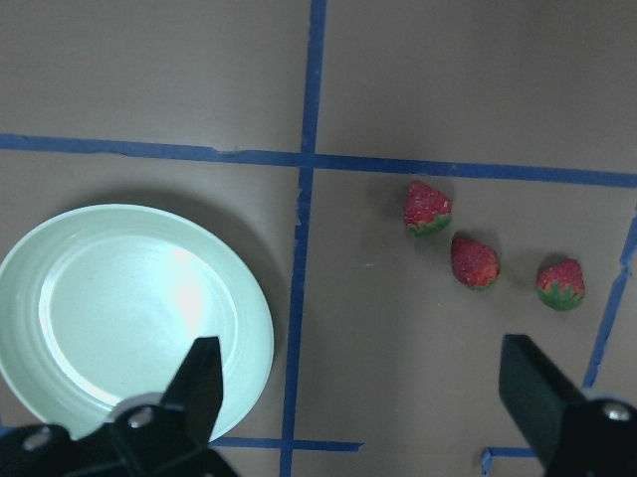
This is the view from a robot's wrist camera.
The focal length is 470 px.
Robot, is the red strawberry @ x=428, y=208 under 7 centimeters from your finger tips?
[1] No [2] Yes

1

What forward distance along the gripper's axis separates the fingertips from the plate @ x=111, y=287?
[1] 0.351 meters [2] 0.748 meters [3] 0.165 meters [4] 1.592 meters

3

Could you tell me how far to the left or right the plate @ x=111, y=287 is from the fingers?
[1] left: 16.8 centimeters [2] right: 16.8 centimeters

1

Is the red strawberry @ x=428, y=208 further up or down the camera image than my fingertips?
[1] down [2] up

2

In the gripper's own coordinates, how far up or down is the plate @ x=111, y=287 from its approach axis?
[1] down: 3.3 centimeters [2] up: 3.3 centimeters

1

